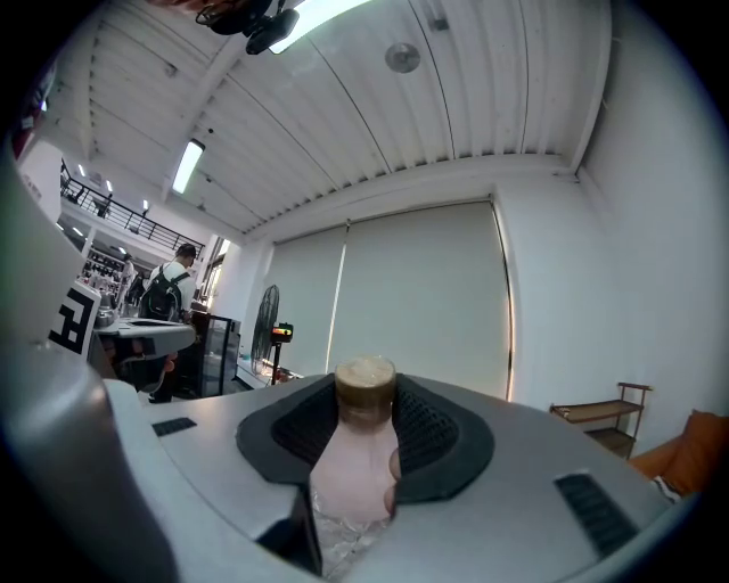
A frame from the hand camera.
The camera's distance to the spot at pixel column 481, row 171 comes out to 1.31m.
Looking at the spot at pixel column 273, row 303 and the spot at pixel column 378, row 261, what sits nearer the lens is the spot at pixel column 273, row 303.
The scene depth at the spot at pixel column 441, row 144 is 1.33m.
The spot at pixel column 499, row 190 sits 1.27m from the camera.
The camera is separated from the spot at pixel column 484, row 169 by 1.30m.
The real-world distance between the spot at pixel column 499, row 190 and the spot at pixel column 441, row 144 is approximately 0.73m.
